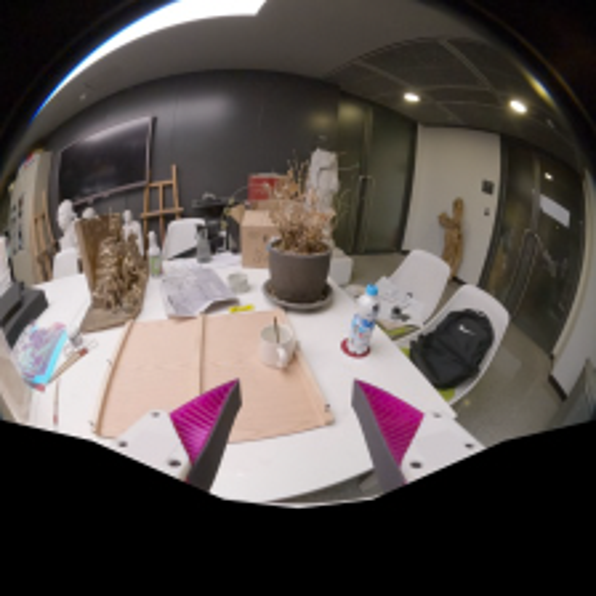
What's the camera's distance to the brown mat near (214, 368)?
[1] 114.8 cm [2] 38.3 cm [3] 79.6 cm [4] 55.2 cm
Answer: 4
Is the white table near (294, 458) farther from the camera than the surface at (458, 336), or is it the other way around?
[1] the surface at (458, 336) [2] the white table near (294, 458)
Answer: 1
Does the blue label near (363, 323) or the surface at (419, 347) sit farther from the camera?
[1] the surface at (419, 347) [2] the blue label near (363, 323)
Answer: 1
